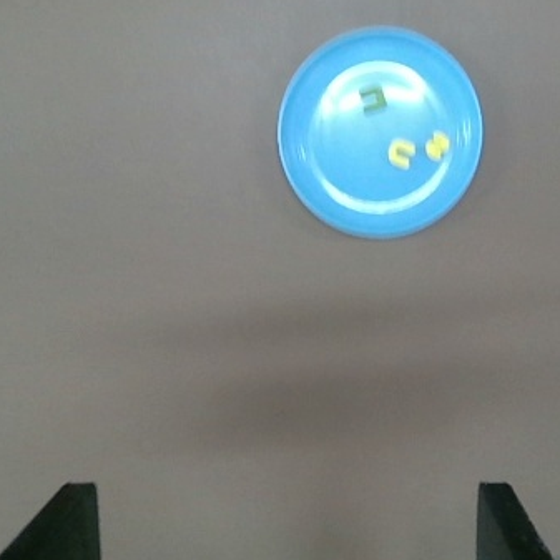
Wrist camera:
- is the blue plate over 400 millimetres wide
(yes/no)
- No.
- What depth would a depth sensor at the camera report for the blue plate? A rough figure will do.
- 634 millimetres.
